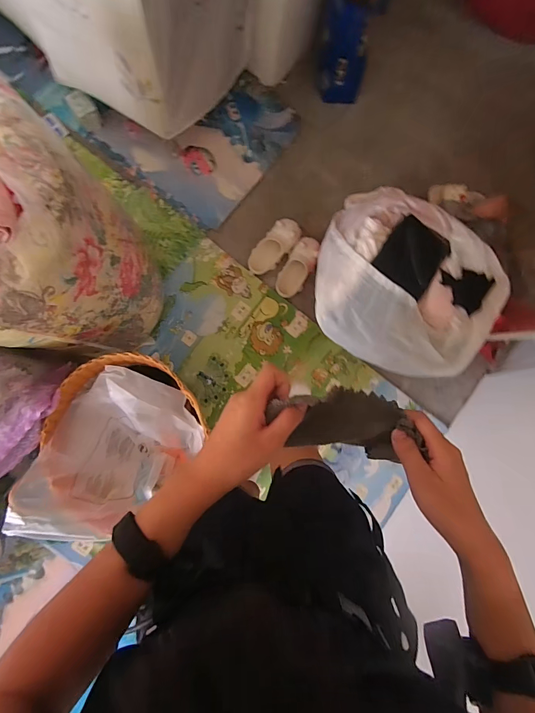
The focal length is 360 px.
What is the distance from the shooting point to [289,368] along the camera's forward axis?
129.5 centimetres

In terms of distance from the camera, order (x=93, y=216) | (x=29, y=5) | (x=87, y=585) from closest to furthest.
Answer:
1. (x=87, y=585)
2. (x=93, y=216)
3. (x=29, y=5)

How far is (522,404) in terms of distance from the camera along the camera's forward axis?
1199 millimetres

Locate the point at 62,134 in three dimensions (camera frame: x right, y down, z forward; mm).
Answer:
(-719, -782, 1254)

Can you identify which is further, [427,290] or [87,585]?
[427,290]

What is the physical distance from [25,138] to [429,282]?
0.975 meters

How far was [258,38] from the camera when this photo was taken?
3.921ft

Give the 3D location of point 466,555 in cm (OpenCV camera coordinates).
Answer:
(17.6, 17.7, 31.7)

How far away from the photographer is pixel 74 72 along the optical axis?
111.6 cm

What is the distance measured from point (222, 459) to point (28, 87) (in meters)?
1.525

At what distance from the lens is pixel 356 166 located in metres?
1.434

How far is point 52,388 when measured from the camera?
2.836ft

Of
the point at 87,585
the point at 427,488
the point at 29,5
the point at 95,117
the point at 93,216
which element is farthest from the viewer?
the point at 95,117

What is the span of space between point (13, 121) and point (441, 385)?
1.432 metres

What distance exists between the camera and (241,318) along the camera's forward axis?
1291 mm

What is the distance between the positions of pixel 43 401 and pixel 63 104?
1064mm

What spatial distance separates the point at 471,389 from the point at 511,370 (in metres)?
0.163

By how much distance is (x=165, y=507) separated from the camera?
1.020ft

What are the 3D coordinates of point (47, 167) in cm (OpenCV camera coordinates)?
(-39.8, -34.2, 64.6)

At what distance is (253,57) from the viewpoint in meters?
1.259

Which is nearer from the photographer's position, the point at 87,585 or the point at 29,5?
the point at 87,585

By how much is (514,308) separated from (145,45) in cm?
156.2

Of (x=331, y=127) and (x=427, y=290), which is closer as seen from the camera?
(x=427, y=290)
